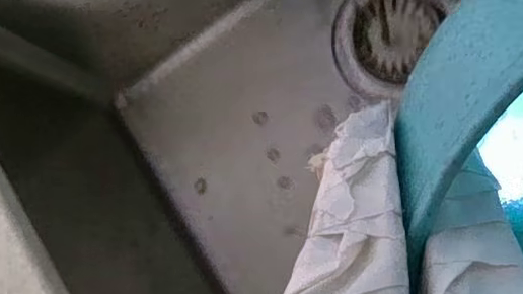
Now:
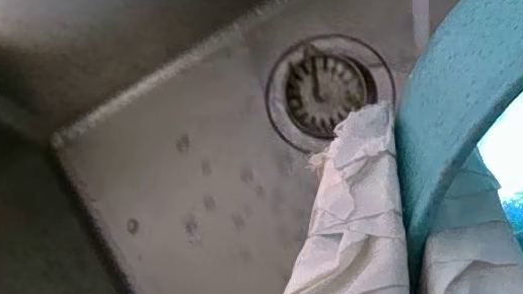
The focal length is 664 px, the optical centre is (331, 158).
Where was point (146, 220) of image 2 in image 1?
[214, 179]
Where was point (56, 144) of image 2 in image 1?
[119, 105]
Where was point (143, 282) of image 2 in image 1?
[214, 243]
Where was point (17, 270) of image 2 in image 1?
[82, 241]
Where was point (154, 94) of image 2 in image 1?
[215, 47]
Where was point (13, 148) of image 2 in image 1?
[74, 112]
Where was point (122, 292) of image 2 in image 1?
[193, 254]
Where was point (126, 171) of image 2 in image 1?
[190, 129]
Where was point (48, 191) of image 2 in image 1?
[112, 154]
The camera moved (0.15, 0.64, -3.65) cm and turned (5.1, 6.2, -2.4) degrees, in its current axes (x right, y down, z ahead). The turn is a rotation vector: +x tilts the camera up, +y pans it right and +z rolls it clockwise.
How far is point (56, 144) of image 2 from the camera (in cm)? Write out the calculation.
Match in image 1: (119, 105)
Lens distortion: small
With the camera's turn undone = (119, 105) rotated by (-5.1, -6.2, 2.4) degrees = (39, 153)
Parallax in x = 39 − 56 = -17 px
Pixels from centre = 39 − 331 = -292 px
Depth = (focal length × move right − pixels from centre × move ahead) / parallax = (664 × 0.15 − (-292) × (-3.65)) / (-17) = (99.6 − 1065.8) / (-17) = -966.2 / (-17) = 56.8 cm
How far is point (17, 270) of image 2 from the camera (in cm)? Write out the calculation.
Match in image 1: (82, 241)
Lens distortion: small
With the camera's turn undone = (82, 241) rotated by (-5.1, -6.2, 2.4) degrees = (-13, 295)
Parallax in x = -13 − 17 = -30 px
Pixels from centre = -13 − 331 = -344 px
Depth = (focal length × move right − pixels from centre × move ahead) / parallax = (664 × 0.15 − (-344) × (-3.65)) / (-30) = (99.6 − 1255.6) / (-30) = -1156 / (-30) = 38.5 cm
